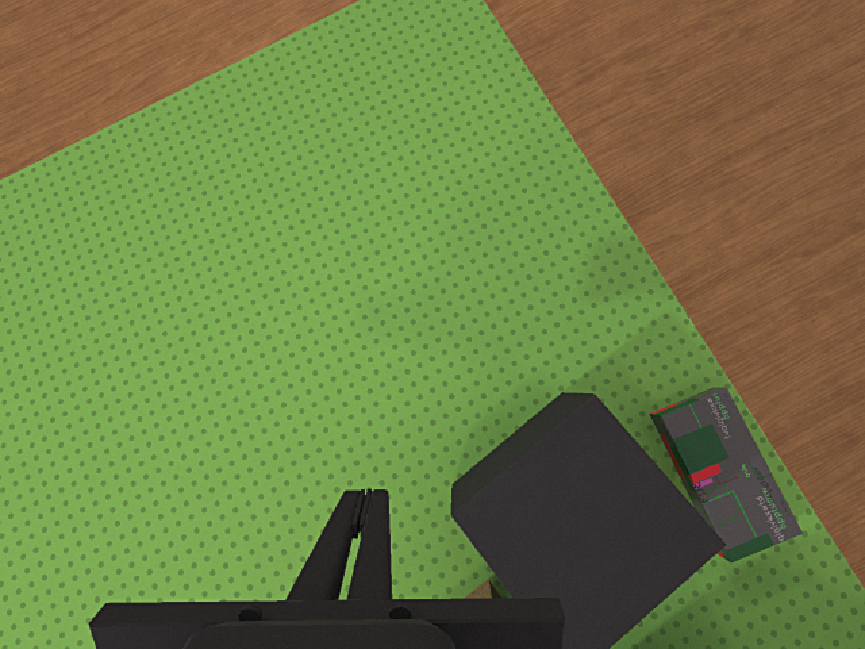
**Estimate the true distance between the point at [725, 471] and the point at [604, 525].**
10.3 centimetres.

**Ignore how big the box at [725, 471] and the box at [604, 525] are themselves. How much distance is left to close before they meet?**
1.9 centimetres.

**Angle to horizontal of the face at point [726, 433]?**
0 deg.

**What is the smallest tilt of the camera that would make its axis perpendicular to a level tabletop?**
9 deg.

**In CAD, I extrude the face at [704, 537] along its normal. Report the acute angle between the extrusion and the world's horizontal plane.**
90 deg.

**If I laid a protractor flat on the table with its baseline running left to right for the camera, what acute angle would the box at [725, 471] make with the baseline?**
68 deg.

